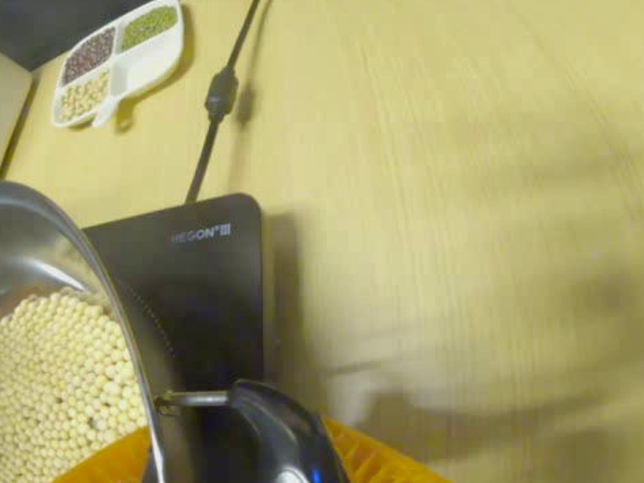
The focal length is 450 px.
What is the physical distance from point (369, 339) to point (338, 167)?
118 mm

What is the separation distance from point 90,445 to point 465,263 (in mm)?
218

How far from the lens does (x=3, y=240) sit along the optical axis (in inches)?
7.65

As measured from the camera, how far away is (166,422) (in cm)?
11.1

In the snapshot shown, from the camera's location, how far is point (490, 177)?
9.28 inches

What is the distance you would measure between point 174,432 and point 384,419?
12.1cm

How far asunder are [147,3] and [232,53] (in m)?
0.20

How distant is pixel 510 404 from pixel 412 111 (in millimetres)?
200

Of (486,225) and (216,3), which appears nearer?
(486,225)

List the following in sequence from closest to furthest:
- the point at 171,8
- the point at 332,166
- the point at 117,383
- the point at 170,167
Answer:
the point at 117,383
the point at 332,166
the point at 170,167
the point at 171,8

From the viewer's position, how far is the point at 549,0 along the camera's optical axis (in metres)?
0.27

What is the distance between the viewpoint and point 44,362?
0.20 meters

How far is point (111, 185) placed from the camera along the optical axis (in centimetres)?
31.8

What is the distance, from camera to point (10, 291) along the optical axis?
8.41 inches

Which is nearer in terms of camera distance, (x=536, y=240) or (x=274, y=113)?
(x=536, y=240)

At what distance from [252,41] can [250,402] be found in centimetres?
33.5

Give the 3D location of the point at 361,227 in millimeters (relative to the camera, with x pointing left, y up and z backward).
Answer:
(-23, 9, -247)

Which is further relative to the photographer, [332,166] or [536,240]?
[332,166]

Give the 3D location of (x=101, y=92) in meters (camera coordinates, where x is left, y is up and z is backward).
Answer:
(0.199, 0.161, -0.348)

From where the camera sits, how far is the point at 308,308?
23.7 cm

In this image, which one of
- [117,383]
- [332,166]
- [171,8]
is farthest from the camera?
[171,8]

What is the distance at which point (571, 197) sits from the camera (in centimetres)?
21.7

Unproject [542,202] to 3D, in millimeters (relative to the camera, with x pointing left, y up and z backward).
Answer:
(-124, 24, -221)
